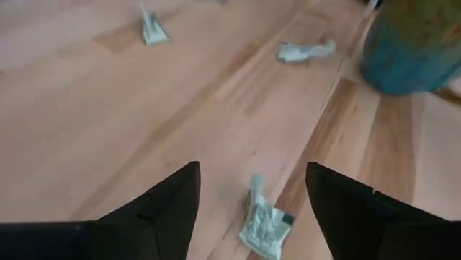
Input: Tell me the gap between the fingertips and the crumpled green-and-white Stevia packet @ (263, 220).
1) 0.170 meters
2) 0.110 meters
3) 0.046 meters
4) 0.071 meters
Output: 3
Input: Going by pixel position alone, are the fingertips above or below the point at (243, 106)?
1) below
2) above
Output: 1
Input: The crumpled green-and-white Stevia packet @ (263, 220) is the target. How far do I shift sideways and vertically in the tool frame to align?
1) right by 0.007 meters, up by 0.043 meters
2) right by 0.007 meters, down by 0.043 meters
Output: 2
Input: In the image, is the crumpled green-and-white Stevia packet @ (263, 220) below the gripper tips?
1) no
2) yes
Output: 2
